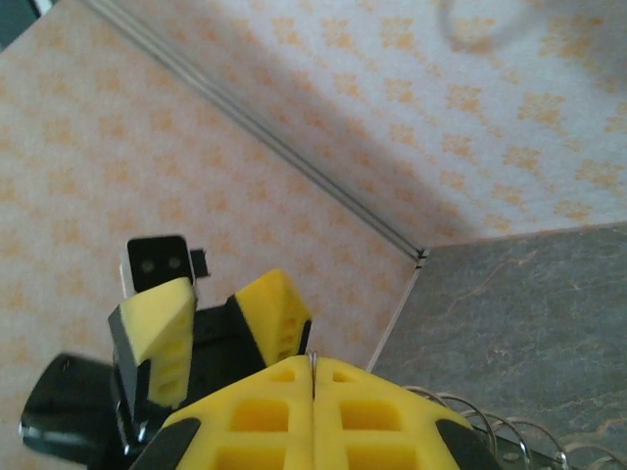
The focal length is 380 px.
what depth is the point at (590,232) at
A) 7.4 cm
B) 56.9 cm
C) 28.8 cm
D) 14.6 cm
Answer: B)
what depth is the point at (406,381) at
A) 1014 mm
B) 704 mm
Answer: B)
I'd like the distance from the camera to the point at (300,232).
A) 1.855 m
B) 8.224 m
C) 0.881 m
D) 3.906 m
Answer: C)
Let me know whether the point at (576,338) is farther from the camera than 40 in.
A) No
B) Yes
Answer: A)
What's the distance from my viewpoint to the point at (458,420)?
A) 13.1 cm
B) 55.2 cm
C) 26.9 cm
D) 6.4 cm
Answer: D)
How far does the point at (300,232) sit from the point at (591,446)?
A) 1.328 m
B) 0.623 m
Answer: B)
